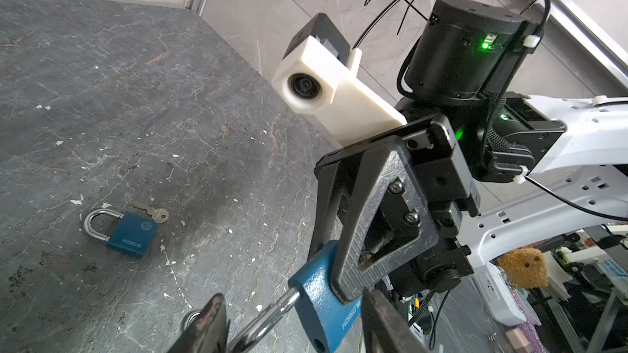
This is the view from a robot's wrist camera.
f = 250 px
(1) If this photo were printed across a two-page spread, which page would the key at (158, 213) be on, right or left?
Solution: left
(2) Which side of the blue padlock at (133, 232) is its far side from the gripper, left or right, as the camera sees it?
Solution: left
